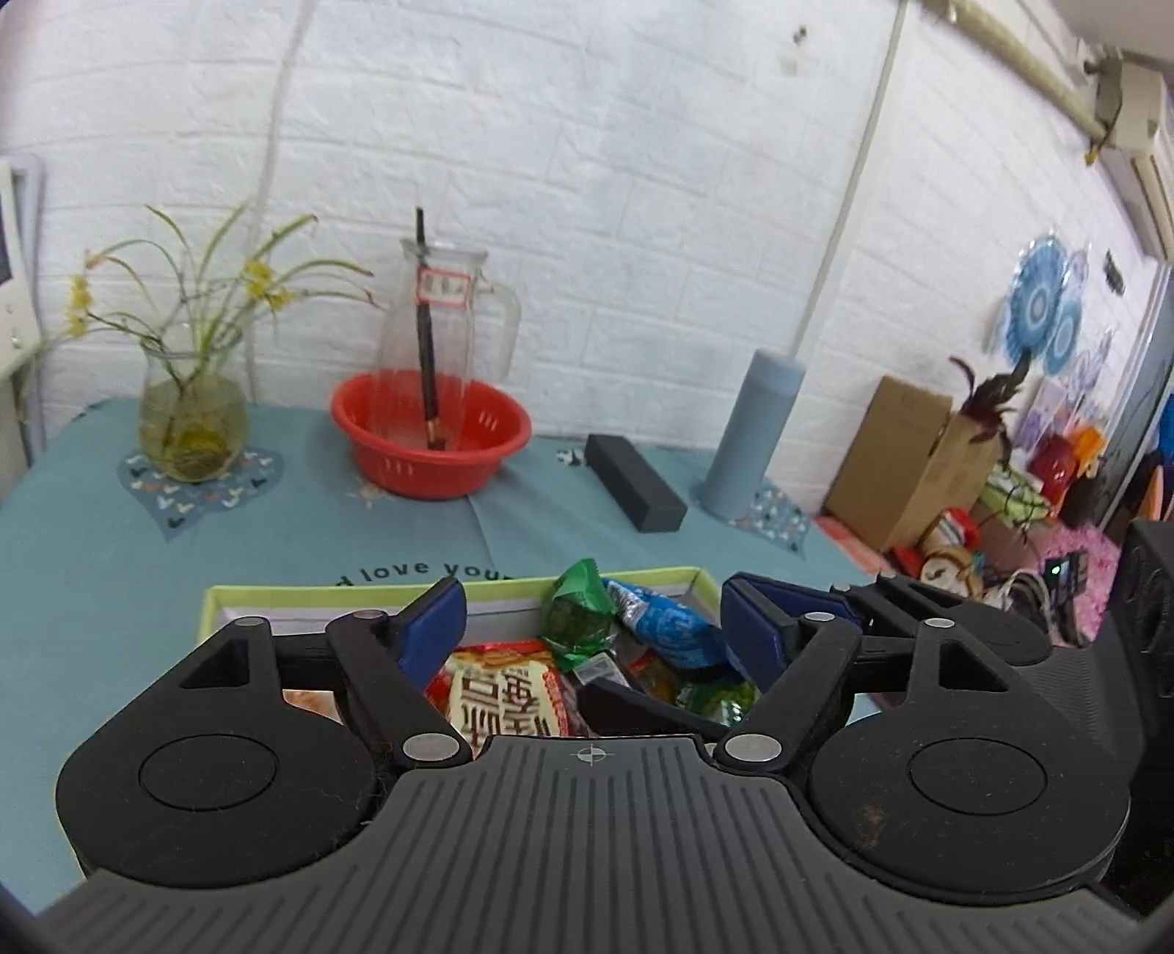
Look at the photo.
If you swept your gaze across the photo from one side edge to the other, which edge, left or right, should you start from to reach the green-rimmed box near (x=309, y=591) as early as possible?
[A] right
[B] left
B
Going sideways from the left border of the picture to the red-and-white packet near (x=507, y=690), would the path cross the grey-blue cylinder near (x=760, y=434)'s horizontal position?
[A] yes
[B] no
B
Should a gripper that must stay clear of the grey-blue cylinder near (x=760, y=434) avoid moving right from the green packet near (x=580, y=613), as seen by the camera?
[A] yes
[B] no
A
